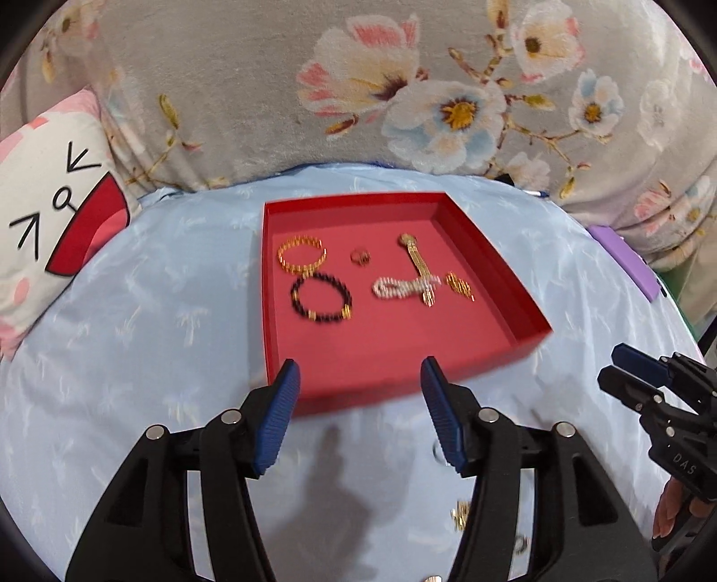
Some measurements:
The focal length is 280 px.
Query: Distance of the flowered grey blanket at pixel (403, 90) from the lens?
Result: about 33.7cm
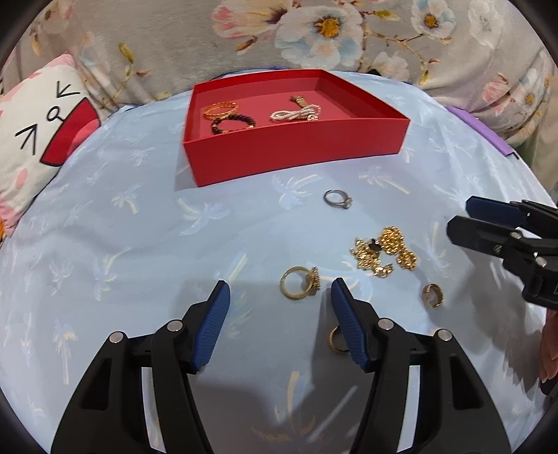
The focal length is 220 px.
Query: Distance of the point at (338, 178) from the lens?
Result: about 19.3cm
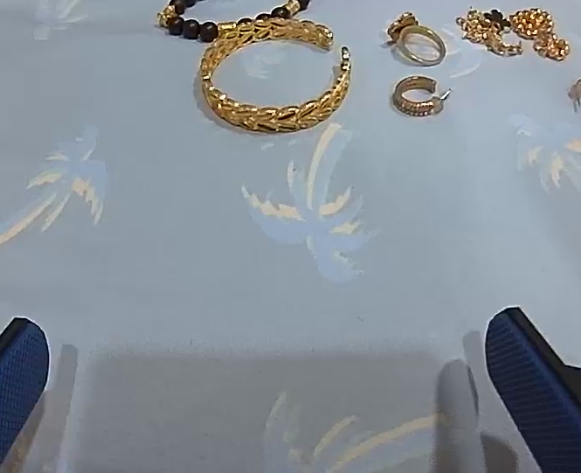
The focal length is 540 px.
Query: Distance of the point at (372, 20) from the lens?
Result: about 21.6cm
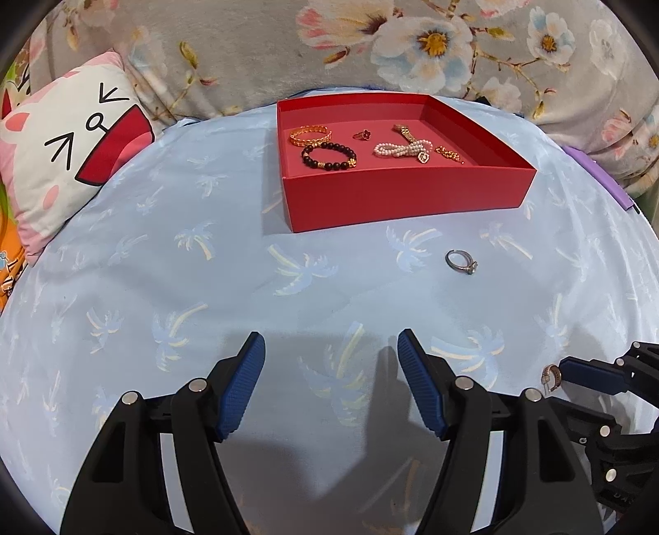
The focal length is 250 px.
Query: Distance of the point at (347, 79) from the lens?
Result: about 40.9cm
